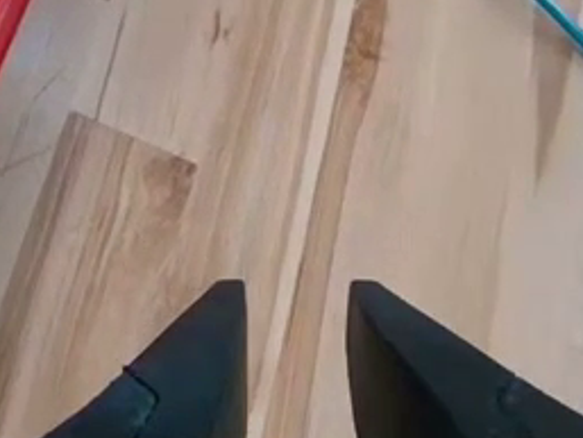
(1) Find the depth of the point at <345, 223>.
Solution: 26.0 cm
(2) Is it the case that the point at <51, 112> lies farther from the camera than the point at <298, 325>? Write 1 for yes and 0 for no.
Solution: 0
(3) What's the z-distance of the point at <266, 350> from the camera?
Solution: 23.5 cm
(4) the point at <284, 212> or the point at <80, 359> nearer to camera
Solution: the point at <80, 359>
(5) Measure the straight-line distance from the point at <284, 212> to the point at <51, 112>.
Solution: 8.3 cm
